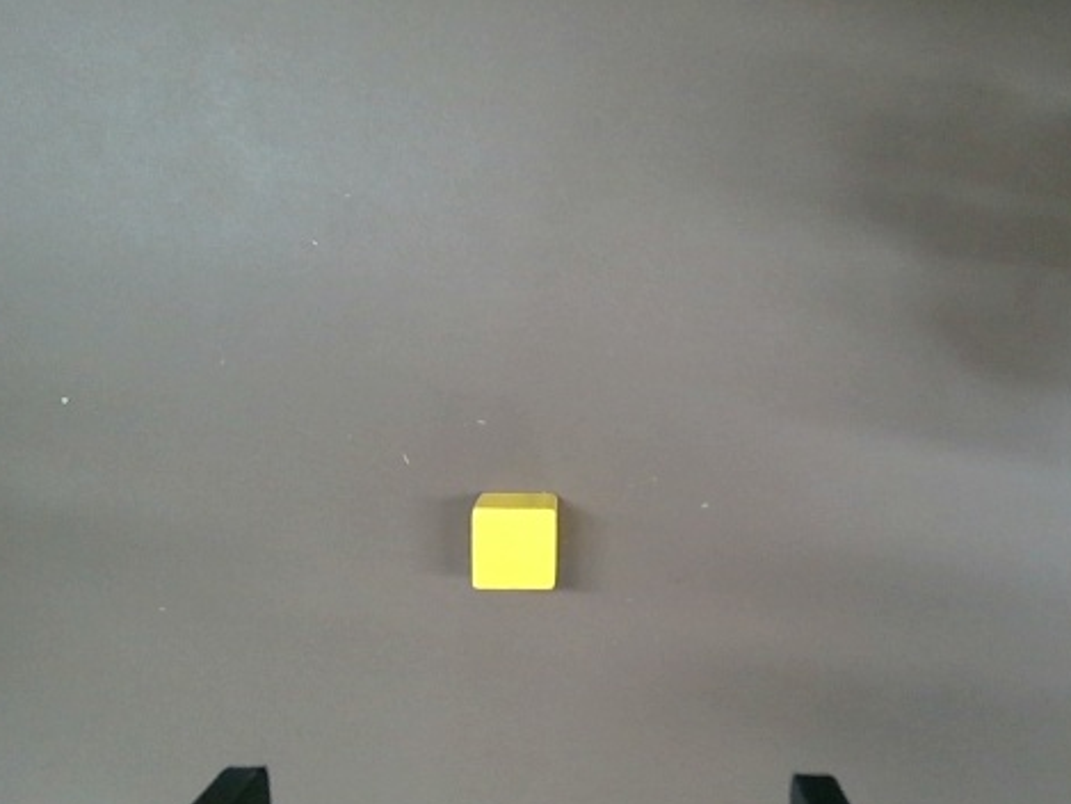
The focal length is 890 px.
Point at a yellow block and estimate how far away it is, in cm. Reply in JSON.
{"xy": [517, 544], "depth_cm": 52.2}
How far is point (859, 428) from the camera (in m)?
0.56
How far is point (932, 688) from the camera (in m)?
0.59
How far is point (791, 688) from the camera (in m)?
0.59
